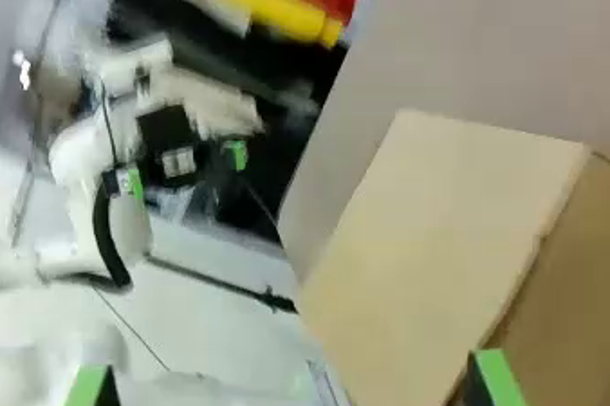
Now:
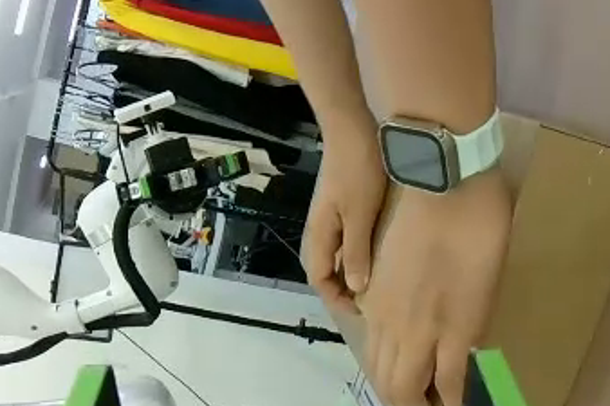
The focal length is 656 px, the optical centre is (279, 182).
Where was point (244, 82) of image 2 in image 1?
[243, 32]
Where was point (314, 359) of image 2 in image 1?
[276, 330]
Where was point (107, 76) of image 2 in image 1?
out of view
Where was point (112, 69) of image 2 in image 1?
out of view
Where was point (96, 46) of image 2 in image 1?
out of view
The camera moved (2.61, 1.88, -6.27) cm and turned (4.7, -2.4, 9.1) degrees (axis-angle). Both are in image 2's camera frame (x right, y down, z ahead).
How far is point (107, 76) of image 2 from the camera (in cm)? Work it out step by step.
Same point in image 1: out of view, so can't triangulate
Depth ≈ 213.5 cm
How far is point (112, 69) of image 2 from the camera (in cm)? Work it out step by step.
Same point in image 1: out of view, so can't triangulate
Depth ≈ 206.4 cm
